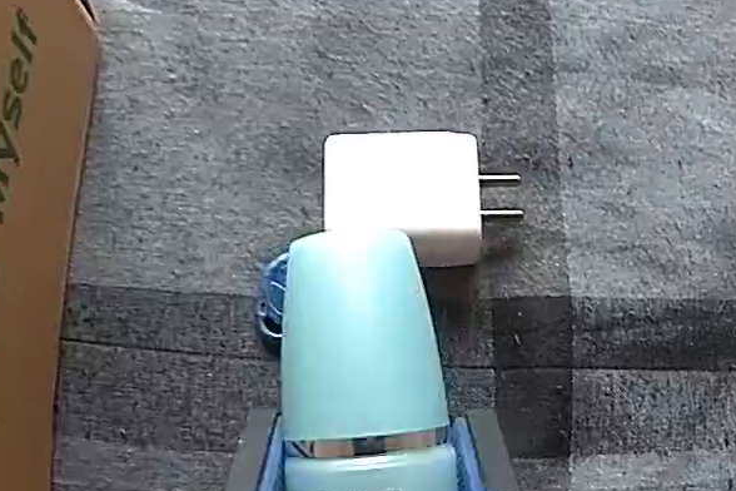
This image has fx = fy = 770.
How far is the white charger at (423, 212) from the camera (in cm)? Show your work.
Physical span ≈ 4.6 cm
Edge pixels: (423, 130), (423, 268)
Span in pixels = 268 − 130 = 138 px
Depth = focal length × physical span ÷ span in pixels = 770 × 4.6 ÷ 138 = 25.7 cm
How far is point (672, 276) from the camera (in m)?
0.256
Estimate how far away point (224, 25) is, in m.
0.290
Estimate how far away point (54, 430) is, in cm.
24.4
